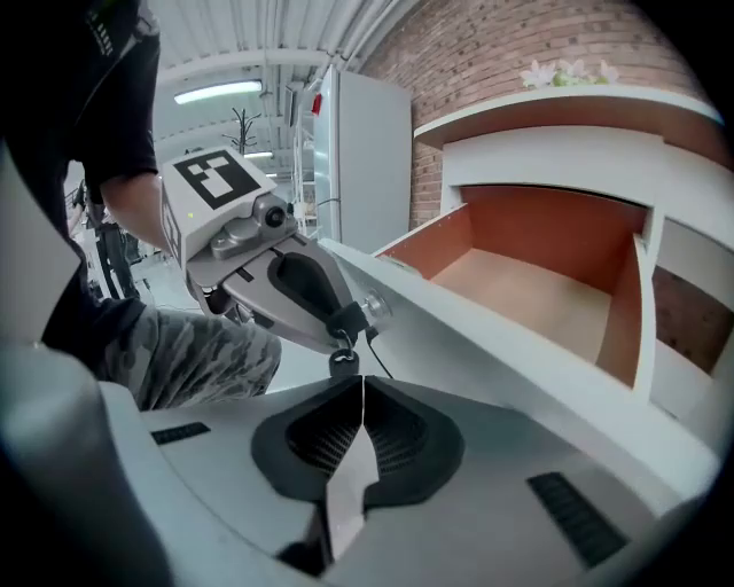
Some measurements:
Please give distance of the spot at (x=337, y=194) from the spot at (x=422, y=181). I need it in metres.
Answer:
0.596 m.
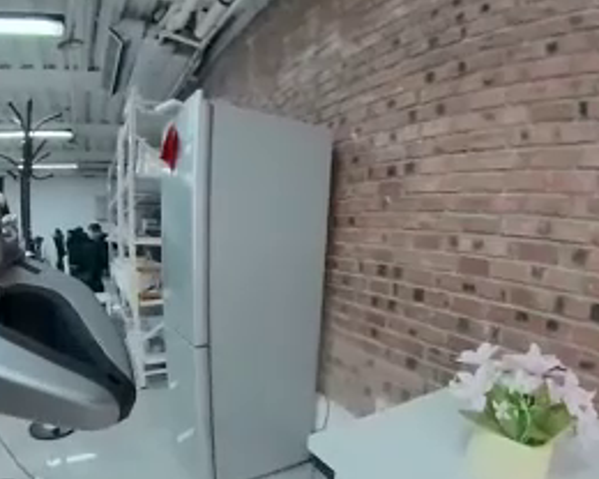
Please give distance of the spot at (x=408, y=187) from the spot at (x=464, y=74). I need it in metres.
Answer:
0.402 m.
